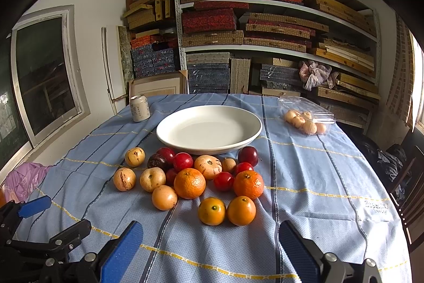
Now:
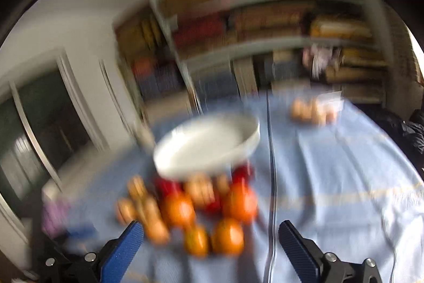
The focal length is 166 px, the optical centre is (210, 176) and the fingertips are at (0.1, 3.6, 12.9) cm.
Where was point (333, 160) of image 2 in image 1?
[320, 164]
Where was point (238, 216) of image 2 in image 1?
[250, 193]
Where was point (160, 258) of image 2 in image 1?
[169, 226]
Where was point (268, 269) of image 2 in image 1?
[276, 238]
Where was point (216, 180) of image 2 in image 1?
[222, 161]
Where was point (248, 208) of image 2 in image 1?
[259, 188]
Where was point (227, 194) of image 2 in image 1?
[235, 175]
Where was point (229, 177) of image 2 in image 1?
[235, 161]
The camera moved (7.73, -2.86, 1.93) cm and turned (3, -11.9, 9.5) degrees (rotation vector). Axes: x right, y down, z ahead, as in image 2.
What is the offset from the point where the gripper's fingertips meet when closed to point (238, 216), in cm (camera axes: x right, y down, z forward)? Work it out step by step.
Match in image 1: (250, 193)
Lens distortion: small
With the camera's turn undone = (250, 193) rotated by (-3, 11.9, -9.5) degrees = (293, 193)
Parallax in x = 293 - 238 = 55 px
Pixels from centre = 293 - 210 = 83 px
Depth = (focal length * move right - pixels from centre * move ahead) / parallax = (166 * 7.73 - 83 * 1.93) / 55 = (1283.18 - 160.19) / 55 = 1122.99 / 55 = 20.4 cm
Right of the camera ~ 3.6 cm
Down from the camera ~ 5.1 cm
From the fingertips = (right, down, depth) - fingertips = (3.6, 5.1, 20.4) - (0.1, 3.6, 12.9) = (3.5, 1.5, 7.5) cm
If I closed now, would that point be between the fingertips? no
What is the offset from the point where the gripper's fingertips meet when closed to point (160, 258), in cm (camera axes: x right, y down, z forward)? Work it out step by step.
Match in image 1: (169, 226)
Lens distortion: too large to triangulate
Depth by eye ~ 21.8 cm
Right of the camera ~ -7.4 cm
Down from the camera ~ 12.3 cm
From the fingertips = (right, down, depth) - fingertips = (-7.4, 12.3, 21.8) - (0.1, 3.6, 12.9) = (-7.5, 8.7, 8.9) cm
If I closed now, would that point be between the fingertips? no
